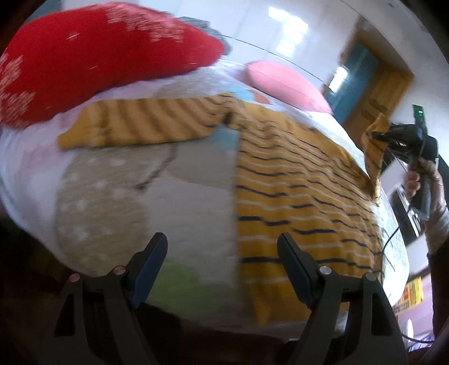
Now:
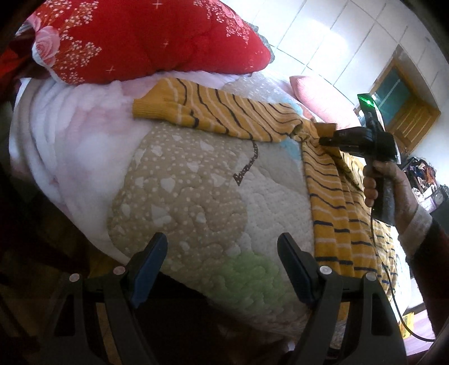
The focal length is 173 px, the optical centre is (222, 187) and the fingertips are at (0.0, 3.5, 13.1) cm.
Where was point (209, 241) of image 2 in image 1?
[119, 251]
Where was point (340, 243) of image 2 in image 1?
[273, 238]
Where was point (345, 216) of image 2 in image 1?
[286, 204]
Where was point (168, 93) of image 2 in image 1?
[88, 119]
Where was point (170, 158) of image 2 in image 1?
[84, 181]
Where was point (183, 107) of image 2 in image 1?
[100, 129]
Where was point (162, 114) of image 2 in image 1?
[81, 141]
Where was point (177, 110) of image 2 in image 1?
[92, 135]
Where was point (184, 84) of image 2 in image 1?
[107, 105]
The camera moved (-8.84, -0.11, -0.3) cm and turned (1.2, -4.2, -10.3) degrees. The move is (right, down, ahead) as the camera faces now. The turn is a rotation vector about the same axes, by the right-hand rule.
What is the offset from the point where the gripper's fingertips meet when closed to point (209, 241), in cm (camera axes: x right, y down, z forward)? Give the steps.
Same point in image 1: (119, 251)
Lens distortion: too large to triangulate
Estimated depth ≈ 14.4 cm
Right of the camera = (x - centre x) * depth / focal length = (209 - 222) * 14.4 / 173 = -1.1 cm
Down from the camera = (y - centre y) * depth / focal length = (241 - 187) * 14.4 / 173 = 4.5 cm
From the fingertips = (right, down, depth) - fingertips = (-1.1, 4.5, 14.4) - (0.0, 3.5, 13.1) = (-1.1, 1.0, 1.3) cm
Between the fingers? maybe
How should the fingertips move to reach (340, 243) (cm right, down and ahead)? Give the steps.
Same point in image 1: (273, 238)
Lens distortion: too large to triangulate
Estimated depth ≈ 17.2 cm
Right of the camera ≈ 14.9 cm
Down from the camera ≈ 6.9 cm
From the fingertips = (right, down, depth) - fingertips = (14.9, 6.9, 17.2) - (0.0, 3.5, 13.1) = (14.9, 3.4, 4.1) cm
Between the fingers? no
